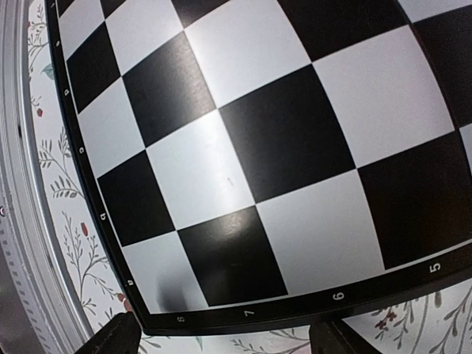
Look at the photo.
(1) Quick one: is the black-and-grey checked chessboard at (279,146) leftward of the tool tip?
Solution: no
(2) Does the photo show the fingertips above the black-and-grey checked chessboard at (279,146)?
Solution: no
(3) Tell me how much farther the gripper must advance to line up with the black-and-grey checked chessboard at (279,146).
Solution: ~14 mm
